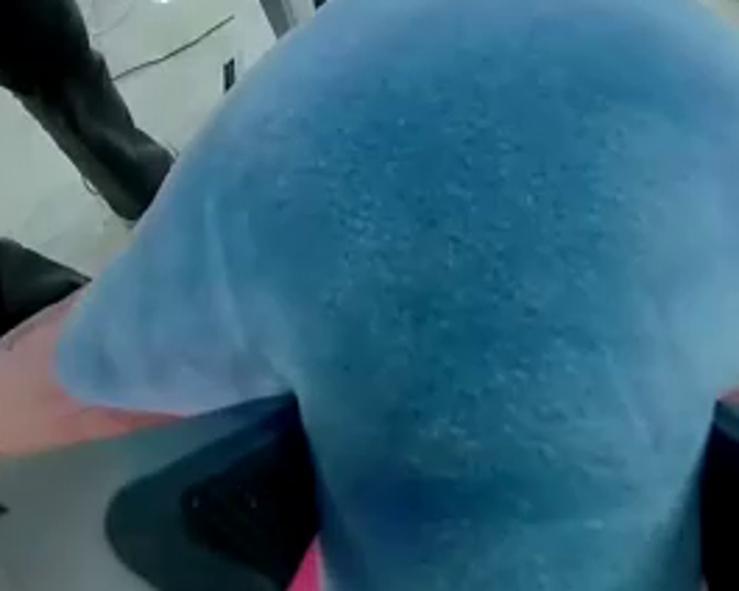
Operator: How far is the surface at x=157, y=62 located from the surface at x=202, y=68?
Robot: Measured in 3D, the distance from the surface at x=157, y=62 to the surface at x=202, y=68 is 12.8cm.
Operator: What is the depth value of the surface at x=157, y=62?
Robot: From where the picture was taken, the surface at x=157, y=62 is about 100.9cm away.
Operator: How far back from the lens is the surface at x=218, y=15?
Robot: Measured from the camera, the surface at x=218, y=15 is 107.7cm away.
Operator: In this picture, how far from the camera is the surface at x=193, y=85?
Robot: The camera sees the surface at x=193, y=85 at a depth of 99.7cm.
Operator: Work out how far the surface at x=202, y=68 is from the camera's viewpoint.
Robot: The distance from the camera to the surface at x=202, y=68 is 101.4cm.
